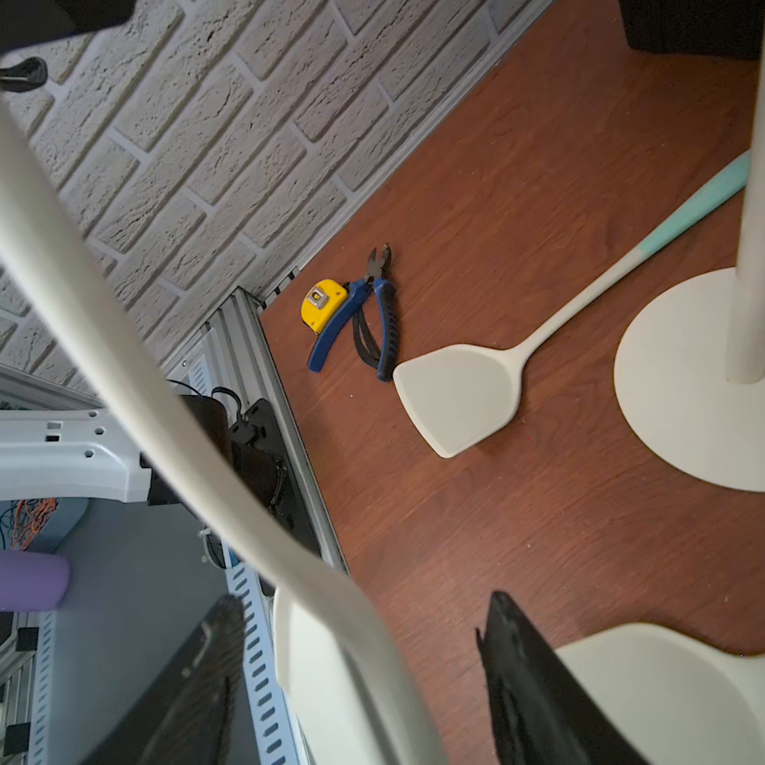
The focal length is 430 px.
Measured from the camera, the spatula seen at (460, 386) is 351 mm away.
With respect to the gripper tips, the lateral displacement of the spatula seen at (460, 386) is 75 mm to the right.
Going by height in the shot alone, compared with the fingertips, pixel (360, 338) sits higher.
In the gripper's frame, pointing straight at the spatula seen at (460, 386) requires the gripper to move down.
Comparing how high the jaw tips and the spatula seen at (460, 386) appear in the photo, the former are lower.
